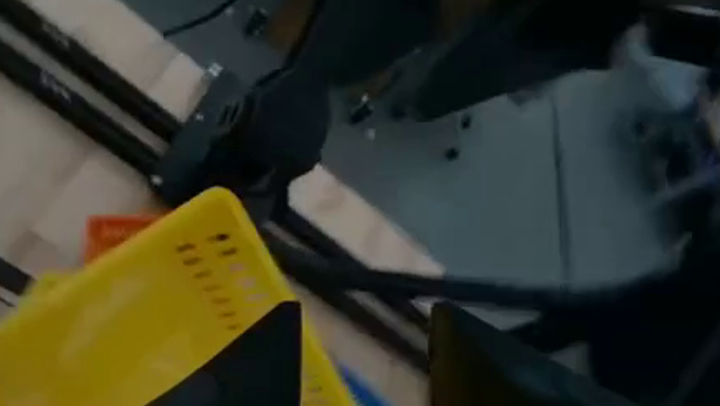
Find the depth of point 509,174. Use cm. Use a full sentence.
Point 509,174 sits 333.4cm from the camera.
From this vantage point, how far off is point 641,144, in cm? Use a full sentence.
Point 641,144 appears at a camera distance of 564.2cm.
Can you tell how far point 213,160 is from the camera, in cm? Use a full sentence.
Point 213,160 appears at a camera distance of 52.0cm.
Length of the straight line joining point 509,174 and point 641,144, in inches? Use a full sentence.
A string stretched from point 509,174 to point 641,144 would measure 120.0in.
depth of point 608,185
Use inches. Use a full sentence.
From where the picture was taken, point 608,185 is about 181.9in away.
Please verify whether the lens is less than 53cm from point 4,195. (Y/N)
Y.
